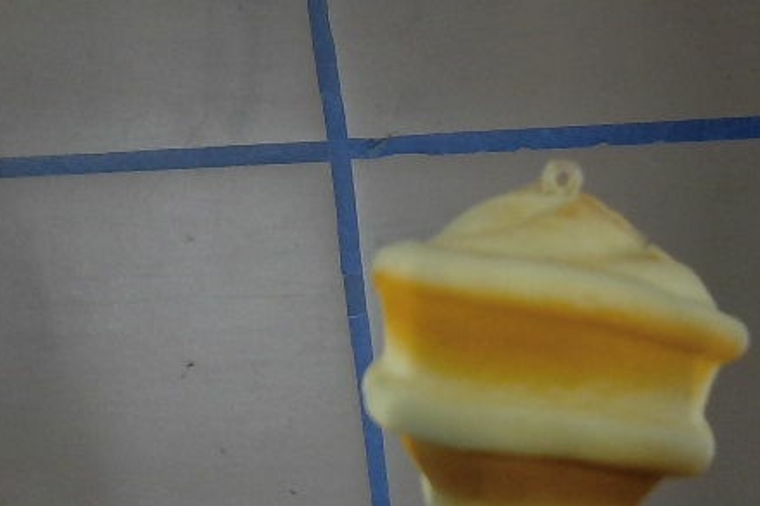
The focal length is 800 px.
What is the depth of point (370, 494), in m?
0.433
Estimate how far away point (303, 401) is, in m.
0.420
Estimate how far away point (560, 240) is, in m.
0.114
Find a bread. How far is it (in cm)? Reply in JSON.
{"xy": [548, 387], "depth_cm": 10.8}
